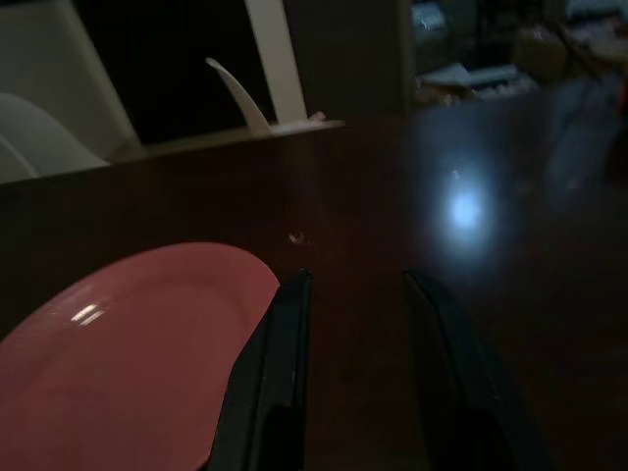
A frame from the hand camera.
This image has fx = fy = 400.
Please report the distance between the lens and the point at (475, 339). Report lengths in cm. 7.6 cm
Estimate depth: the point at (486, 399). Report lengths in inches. 2.6 in
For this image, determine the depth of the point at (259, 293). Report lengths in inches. 11.0 in
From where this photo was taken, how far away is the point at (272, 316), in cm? 8.4 cm
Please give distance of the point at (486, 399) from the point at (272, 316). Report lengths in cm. 4.3 cm
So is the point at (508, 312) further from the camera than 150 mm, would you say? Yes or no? Yes
